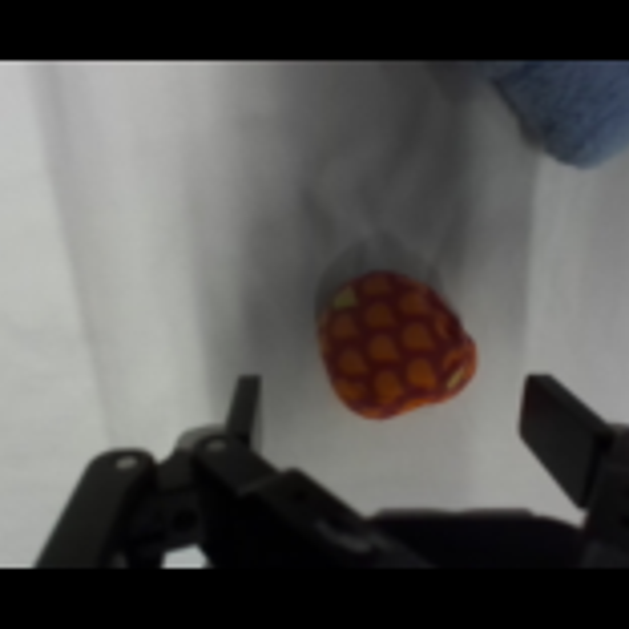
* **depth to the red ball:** 20 centimetres.
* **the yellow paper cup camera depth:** Not in view.
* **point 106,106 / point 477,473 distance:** 25 centimetres.
